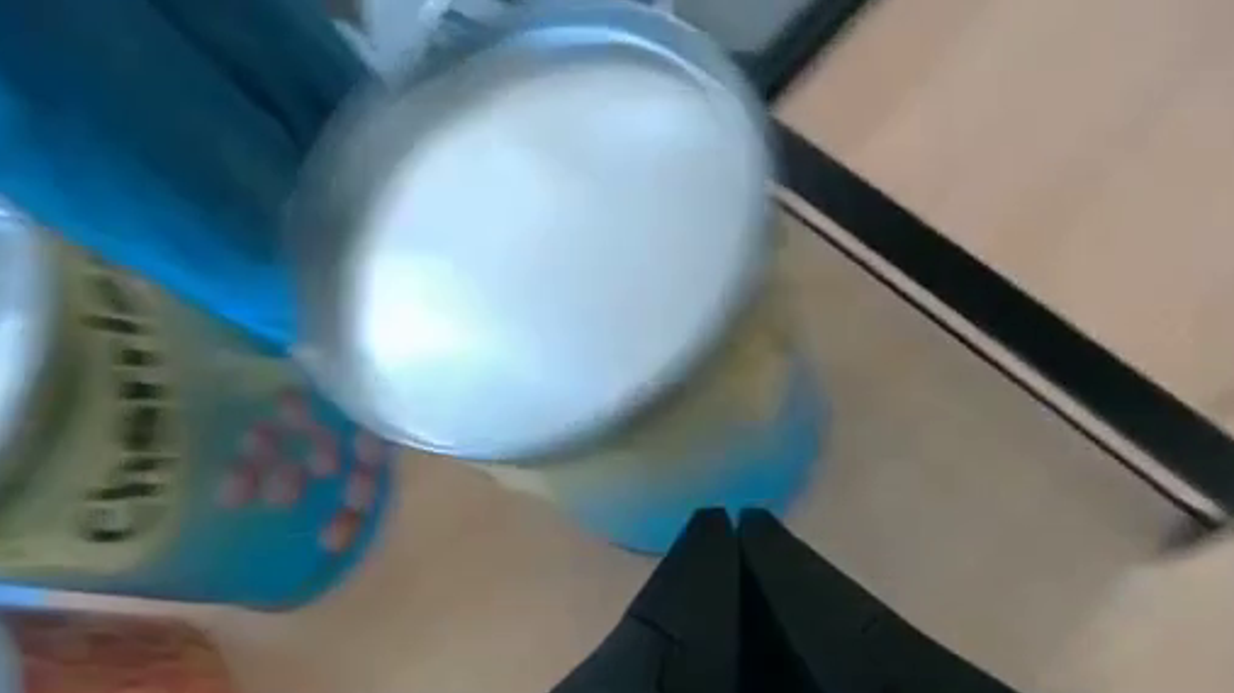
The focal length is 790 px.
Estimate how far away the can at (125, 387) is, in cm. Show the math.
Physical size ≈ 6.0 cm
Opposite edges: (107, 593), (135, 275)
Size in the image = √((135 - 107)² + (593 - 275)²) = 319 px
Depth = focal length × physical size / size in the image = 790 × 6.0 / 319 = 14.9 cm
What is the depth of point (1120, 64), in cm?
34.2
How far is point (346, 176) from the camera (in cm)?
12.1
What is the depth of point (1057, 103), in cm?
34.5
